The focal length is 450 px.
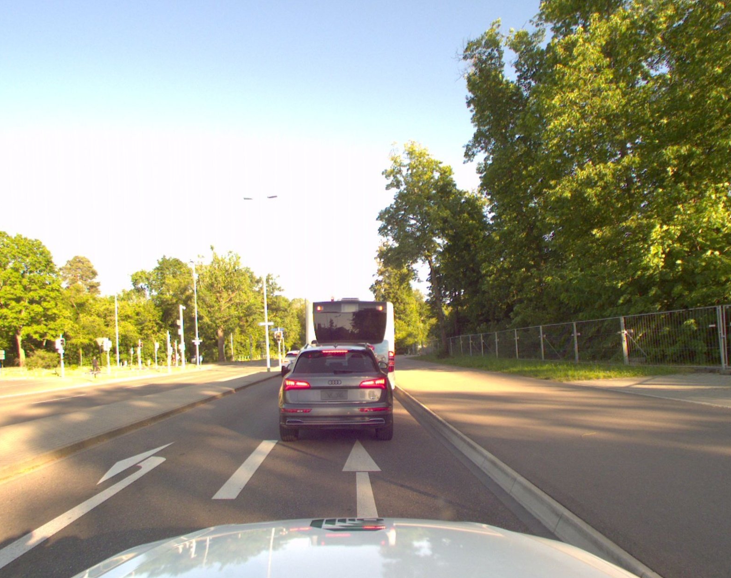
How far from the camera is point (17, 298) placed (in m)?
66.5

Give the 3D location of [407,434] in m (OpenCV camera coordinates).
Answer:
(0.75, 2.59, 7.89)

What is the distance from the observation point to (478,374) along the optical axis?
764 inches

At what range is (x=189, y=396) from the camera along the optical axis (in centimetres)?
1378

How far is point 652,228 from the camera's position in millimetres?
18801

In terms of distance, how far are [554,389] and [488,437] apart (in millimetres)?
6580

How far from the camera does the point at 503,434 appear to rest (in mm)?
6699

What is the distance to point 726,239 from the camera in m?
16.7

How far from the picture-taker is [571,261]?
940 inches

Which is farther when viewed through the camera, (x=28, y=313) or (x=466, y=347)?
(x=28, y=313)

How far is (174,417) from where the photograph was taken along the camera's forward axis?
9.99 metres

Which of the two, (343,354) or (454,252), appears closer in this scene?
(343,354)

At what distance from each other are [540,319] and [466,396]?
51.5 feet

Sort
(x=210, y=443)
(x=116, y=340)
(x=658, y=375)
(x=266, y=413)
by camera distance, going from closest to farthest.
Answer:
(x=210, y=443)
(x=266, y=413)
(x=658, y=375)
(x=116, y=340)

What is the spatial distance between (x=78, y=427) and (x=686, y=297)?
19117 millimetres

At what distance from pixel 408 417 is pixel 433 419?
92cm

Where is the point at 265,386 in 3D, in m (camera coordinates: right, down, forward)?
(-4.30, 4.17, 18.76)

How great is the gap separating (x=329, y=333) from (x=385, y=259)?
3231cm

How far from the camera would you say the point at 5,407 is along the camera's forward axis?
508 inches

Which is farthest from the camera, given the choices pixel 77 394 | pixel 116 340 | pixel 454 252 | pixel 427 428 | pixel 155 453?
pixel 116 340

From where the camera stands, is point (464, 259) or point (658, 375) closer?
point (658, 375)

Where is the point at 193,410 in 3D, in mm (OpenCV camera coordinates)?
(-4451, 3128, 11140)

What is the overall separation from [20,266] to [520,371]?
7418cm
